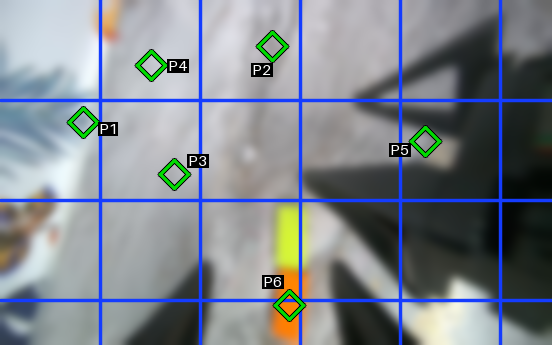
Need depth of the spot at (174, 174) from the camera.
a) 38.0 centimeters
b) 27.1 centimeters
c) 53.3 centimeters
b) 27.1 centimeters
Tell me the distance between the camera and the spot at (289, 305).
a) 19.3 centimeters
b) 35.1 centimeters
a) 19.3 centimeters
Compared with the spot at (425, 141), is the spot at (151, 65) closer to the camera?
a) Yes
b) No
b) No
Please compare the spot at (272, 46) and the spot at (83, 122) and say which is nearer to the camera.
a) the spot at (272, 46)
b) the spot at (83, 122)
a) the spot at (272, 46)
